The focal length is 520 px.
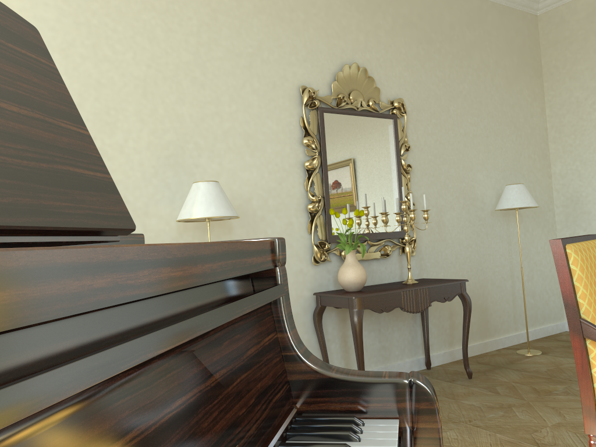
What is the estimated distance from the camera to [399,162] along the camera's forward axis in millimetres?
4366

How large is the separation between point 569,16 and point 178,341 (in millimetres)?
6234

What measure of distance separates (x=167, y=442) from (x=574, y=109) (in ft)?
19.6

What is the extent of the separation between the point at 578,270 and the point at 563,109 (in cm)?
409

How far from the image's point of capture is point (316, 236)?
3926 mm

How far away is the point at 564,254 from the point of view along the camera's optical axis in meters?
2.09

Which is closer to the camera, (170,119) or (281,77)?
(170,119)

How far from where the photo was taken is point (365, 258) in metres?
4.11

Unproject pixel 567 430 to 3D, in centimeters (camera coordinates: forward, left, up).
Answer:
(288, -150, -116)

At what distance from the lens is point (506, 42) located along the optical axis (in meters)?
5.39

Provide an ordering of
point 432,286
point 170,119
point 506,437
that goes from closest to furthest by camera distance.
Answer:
1. point 506,437
2. point 170,119
3. point 432,286

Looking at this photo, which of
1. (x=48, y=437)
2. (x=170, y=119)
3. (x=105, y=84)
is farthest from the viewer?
(x=170, y=119)

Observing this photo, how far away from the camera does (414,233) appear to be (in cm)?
442

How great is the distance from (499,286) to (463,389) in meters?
1.61

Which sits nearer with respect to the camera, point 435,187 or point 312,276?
point 312,276

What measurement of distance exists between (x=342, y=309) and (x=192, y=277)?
354cm

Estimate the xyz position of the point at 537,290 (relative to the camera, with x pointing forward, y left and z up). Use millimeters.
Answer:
(5387, -2500, -702)

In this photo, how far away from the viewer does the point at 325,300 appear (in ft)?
12.1

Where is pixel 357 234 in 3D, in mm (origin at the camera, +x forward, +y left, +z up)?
(4063, -465, -89)

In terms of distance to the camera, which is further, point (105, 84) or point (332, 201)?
point (332, 201)

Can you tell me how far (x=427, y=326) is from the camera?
4351 millimetres

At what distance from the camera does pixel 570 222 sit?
18.1 feet

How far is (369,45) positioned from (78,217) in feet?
13.9
